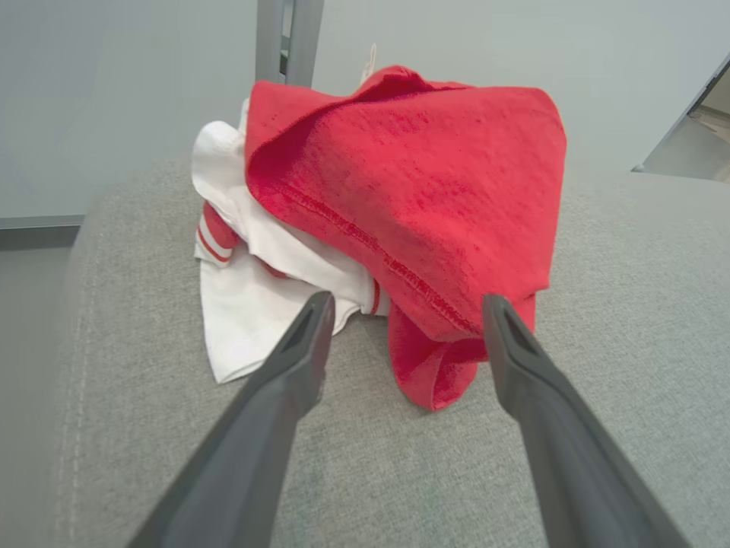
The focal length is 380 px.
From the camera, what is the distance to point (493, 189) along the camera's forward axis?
0.160 meters

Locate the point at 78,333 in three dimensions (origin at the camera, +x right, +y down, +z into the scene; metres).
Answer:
(-0.161, 0.034, 0.218)

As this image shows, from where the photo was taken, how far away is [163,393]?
0.180 m

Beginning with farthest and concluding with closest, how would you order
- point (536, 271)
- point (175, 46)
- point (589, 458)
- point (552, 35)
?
point (552, 35)
point (175, 46)
point (536, 271)
point (589, 458)

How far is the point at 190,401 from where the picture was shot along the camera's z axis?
177 mm

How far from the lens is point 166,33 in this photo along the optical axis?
46.0 centimetres

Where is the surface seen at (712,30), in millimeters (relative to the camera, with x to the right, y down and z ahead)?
(745, -526, 705)

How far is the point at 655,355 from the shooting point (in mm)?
239

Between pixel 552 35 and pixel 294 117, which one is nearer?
pixel 294 117

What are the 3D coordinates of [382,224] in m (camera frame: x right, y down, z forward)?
(0.008, -0.021, 0.161)

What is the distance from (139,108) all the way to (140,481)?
20.10 inches

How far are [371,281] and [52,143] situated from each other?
545 millimetres

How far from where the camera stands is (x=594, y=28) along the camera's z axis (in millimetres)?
626

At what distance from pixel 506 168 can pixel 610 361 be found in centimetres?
15.3

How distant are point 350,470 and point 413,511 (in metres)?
0.031

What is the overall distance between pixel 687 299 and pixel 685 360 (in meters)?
0.083

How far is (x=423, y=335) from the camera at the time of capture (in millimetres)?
178

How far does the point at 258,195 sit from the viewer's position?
7.14 inches

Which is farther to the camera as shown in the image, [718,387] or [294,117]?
[718,387]

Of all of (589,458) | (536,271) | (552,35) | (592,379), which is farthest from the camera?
(552,35)

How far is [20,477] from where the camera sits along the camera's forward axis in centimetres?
40.3

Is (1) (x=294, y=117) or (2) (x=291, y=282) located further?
(2) (x=291, y=282)

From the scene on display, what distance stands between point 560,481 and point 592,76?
0.887m
